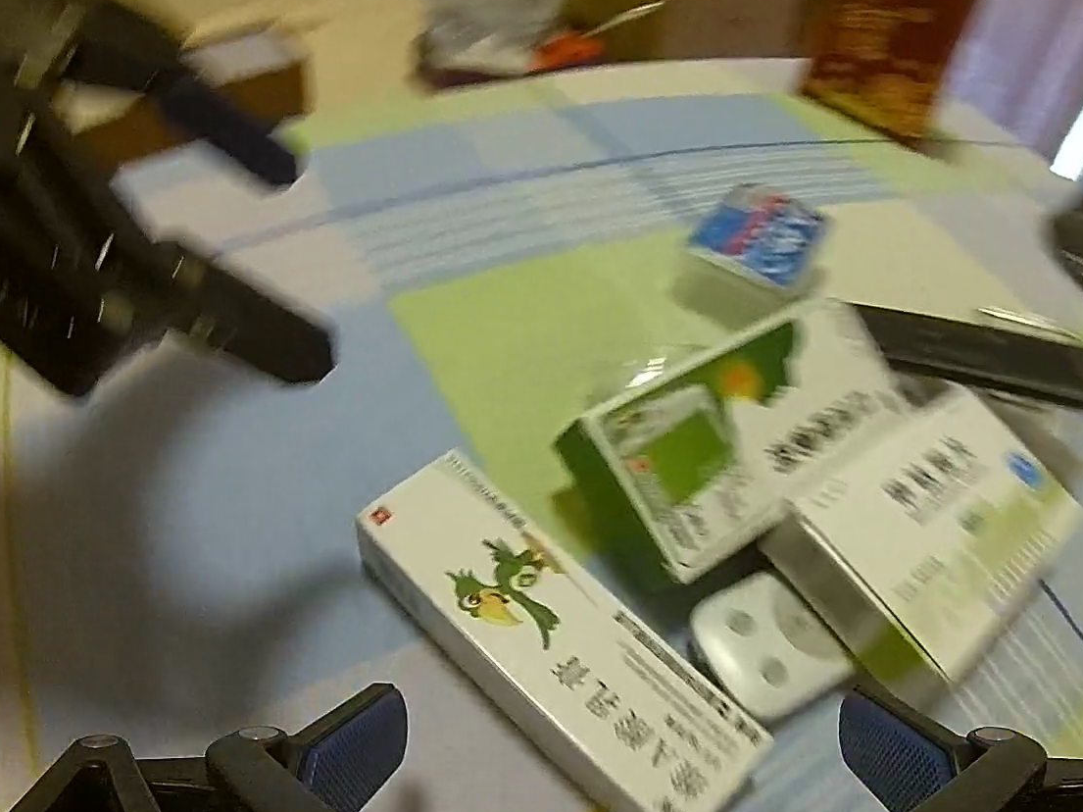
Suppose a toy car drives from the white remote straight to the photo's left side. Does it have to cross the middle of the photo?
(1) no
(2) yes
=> (2) yes
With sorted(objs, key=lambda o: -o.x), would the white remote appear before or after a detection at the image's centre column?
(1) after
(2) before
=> (2) before
